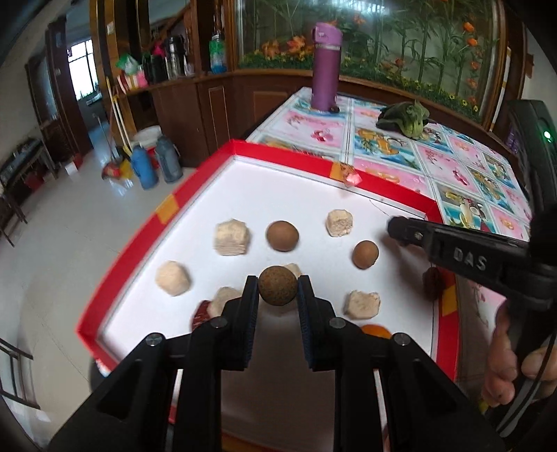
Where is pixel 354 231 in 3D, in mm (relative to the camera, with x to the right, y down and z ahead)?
(74, 2, 194)

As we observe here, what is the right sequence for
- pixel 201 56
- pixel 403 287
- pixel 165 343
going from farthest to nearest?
pixel 201 56
pixel 403 287
pixel 165 343

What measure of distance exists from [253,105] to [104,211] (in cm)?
137.3

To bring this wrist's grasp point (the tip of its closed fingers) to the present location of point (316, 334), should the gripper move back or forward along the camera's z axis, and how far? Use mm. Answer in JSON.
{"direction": "back", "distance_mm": 57}

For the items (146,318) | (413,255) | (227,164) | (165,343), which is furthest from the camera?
(227,164)

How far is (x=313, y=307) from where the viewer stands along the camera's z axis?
0.09 metres

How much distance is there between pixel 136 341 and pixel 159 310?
32mm

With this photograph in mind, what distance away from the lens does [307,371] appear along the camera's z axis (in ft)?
0.38

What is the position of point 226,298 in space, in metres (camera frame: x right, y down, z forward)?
(-0.030, 0.041, 0.122)

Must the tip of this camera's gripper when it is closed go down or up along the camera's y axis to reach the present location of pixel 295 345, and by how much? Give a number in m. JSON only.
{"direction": "down", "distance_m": 0.041}

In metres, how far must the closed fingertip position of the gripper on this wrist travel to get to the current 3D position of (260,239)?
0.06

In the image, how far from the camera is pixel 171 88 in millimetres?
1056

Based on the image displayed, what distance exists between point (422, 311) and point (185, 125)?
5.211 ft

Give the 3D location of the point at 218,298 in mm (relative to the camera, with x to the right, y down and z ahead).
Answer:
(-35, 42, 122)

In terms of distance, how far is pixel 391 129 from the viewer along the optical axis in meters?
0.38

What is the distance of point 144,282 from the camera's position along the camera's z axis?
0.15m

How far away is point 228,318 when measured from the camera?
0.08m

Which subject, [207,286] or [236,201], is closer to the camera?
[207,286]

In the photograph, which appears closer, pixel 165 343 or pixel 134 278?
pixel 165 343

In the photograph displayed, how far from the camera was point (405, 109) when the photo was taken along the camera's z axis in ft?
1.05

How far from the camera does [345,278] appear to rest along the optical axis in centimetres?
16.1

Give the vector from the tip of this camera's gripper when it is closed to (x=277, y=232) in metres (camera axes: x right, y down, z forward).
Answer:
(0.001, -0.032, 0.033)

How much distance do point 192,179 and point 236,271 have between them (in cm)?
10.3

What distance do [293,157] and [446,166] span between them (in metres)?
0.33

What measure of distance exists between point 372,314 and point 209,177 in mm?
202

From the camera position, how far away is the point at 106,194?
1420mm

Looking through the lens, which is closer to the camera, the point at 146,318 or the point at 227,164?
the point at 146,318
